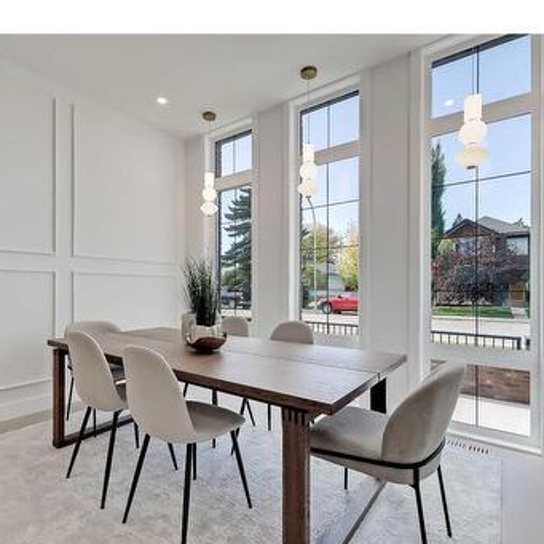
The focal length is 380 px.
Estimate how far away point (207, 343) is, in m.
2.146
